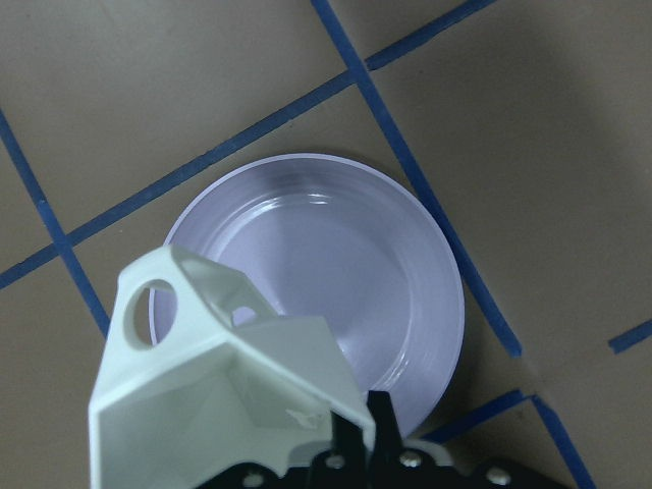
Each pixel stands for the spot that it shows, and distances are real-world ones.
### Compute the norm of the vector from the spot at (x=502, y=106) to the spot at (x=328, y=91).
roughly 0.115 meters

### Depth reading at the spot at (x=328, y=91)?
The depth is 0.315 meters.

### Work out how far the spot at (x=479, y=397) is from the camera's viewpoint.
Looks like 0.313 meters.

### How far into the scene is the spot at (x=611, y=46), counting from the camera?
I'd say 0.301 meters.

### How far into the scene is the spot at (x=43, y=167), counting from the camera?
Approximately 0.331 meters.

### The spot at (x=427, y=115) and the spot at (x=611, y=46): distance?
0.125 meters or so.

